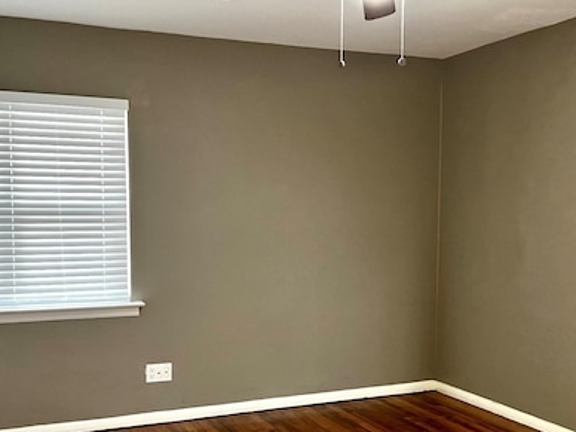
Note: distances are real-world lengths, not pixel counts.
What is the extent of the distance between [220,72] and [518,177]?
6.50 ft

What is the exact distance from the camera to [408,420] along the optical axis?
425 cm

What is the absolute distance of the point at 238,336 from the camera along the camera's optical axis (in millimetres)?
4377

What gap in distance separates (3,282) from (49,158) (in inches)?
29.8

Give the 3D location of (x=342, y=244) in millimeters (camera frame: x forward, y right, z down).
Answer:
(4686, 373, 197)

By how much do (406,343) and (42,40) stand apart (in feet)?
10.2

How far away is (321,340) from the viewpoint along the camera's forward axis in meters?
4.63

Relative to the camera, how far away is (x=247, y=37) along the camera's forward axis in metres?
4.30

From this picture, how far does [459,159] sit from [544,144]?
77 cm

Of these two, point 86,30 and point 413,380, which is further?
point 413,380

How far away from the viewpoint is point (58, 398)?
3.93m

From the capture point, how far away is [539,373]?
13.5ft

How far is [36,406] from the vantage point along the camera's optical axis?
3.88 m

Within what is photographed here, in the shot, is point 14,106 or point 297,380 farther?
point 297,380

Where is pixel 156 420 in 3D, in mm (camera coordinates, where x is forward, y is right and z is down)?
(4156, -819, 1277)

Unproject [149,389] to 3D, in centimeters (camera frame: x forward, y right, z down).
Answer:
(415, -86, 108)

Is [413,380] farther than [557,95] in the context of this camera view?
Yes

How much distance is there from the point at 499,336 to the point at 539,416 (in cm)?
57

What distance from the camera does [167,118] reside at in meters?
4.19

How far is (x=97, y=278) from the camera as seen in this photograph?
159 inches

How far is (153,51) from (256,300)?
1681 millimetres
